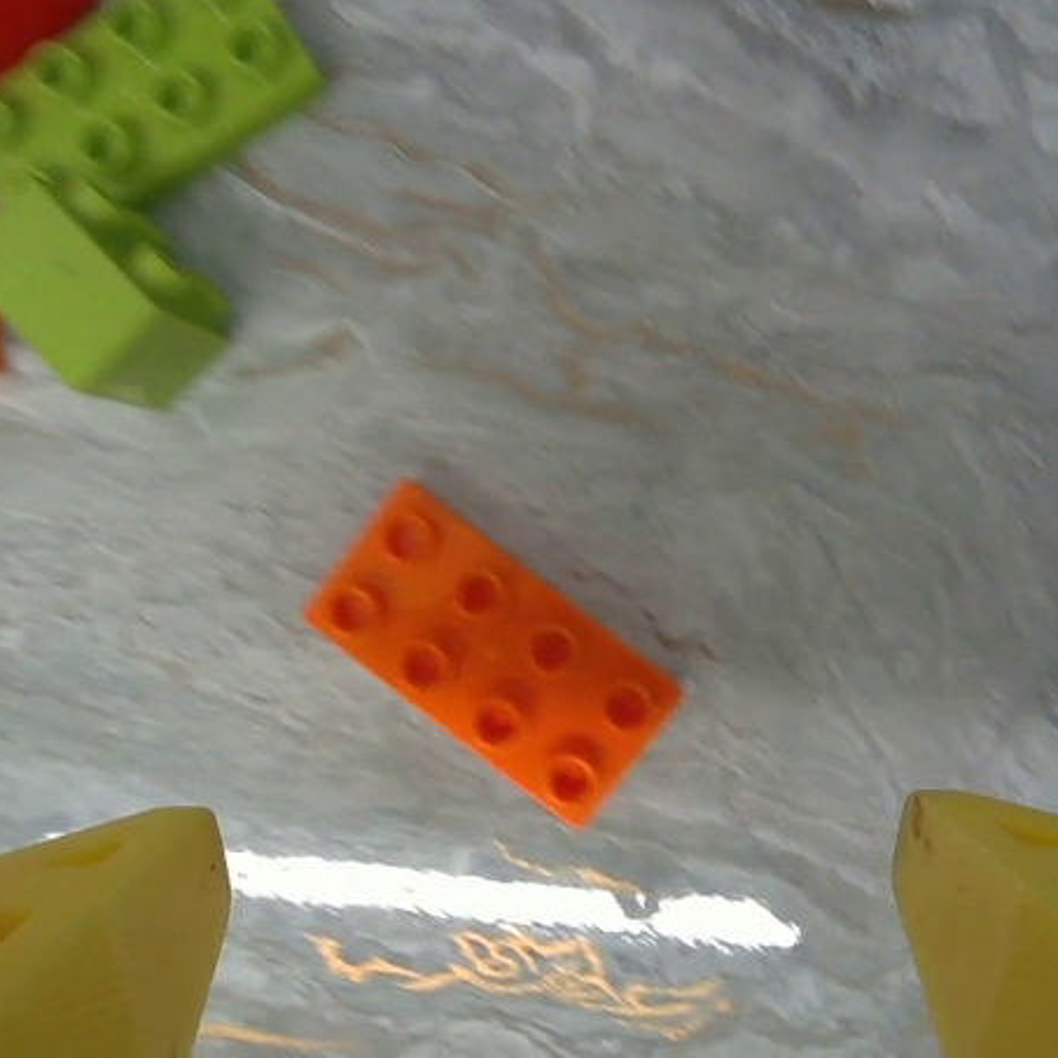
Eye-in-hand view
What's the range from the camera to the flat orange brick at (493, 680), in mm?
161 mm
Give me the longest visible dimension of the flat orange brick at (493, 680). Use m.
0.063 m
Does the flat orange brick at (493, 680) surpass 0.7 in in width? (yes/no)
yes
